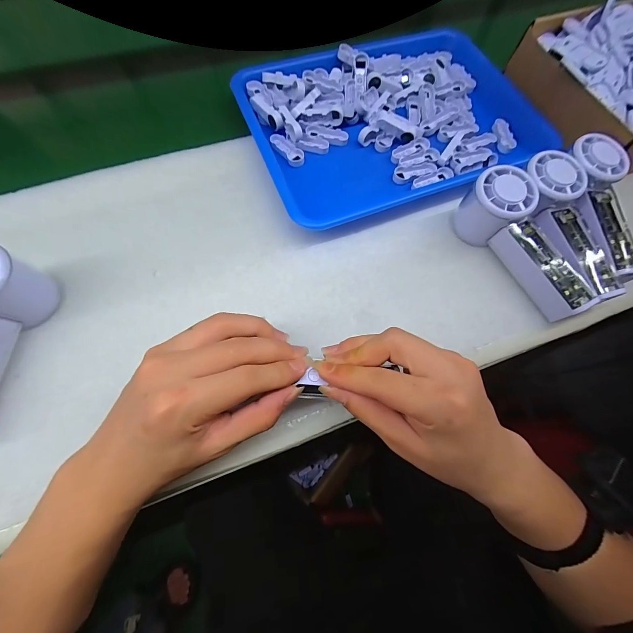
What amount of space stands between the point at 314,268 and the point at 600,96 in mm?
370

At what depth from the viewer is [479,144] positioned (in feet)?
1.204

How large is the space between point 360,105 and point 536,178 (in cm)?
21.5

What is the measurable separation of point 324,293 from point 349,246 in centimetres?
6.7

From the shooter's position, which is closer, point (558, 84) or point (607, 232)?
point (607, 232)

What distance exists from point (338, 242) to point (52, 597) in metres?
0.333

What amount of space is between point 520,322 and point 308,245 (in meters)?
0.223

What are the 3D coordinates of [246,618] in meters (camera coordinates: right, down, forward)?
(-0.081, 0.346, 0.345)

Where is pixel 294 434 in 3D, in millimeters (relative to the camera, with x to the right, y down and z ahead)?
(-18, 98, 250)

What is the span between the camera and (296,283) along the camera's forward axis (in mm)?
297

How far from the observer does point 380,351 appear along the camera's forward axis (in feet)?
0.656

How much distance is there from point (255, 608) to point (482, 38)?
1.233m

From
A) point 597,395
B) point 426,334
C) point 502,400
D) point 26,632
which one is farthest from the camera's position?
point 502,400

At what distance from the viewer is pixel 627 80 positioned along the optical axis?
0.352 metres

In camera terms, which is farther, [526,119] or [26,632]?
[526,119]

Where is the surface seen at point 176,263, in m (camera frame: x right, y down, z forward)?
(-0.141, -0.053, 0.303)

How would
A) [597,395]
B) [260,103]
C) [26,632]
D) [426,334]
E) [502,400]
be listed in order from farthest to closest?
[502,400] > [597,395] > [260,103] > [426,334] > [26,632]

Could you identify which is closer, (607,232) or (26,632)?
(26,632)

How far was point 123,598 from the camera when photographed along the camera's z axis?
67.1 cm

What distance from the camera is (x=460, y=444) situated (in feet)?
0.584

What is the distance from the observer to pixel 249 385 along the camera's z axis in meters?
0.179

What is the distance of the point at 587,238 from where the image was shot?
28.9 centimetres

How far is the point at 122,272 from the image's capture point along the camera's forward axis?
11.58 inches
